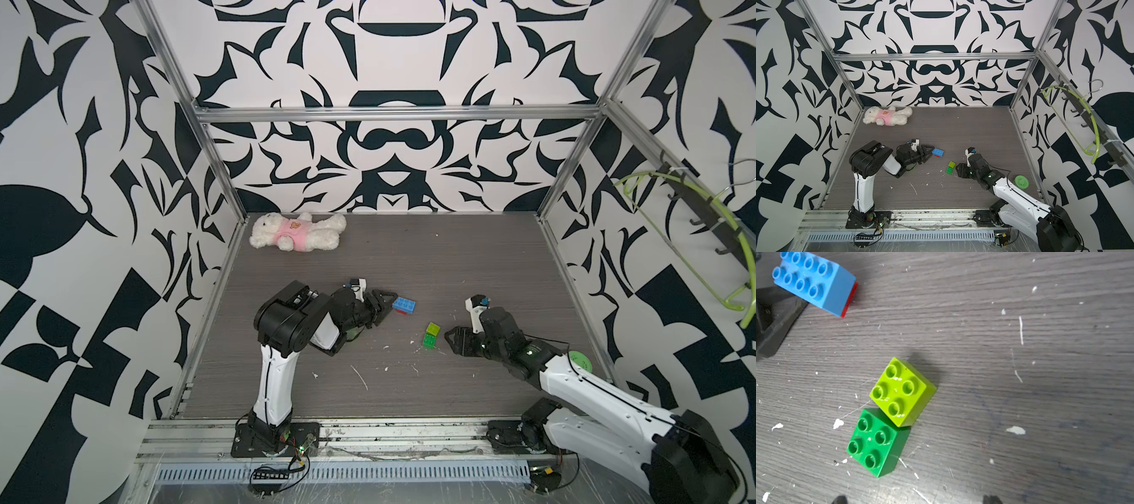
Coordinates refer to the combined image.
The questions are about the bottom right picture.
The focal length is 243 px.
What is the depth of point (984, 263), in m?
0.16
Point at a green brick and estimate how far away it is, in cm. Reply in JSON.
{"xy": [878, 442], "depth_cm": 15.5}
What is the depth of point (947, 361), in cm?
16.6
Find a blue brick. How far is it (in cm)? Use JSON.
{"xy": [812, 278], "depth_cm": 18.1}
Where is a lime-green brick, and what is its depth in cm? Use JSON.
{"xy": [901, 391], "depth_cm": 15.6}
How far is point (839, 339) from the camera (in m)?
0.21
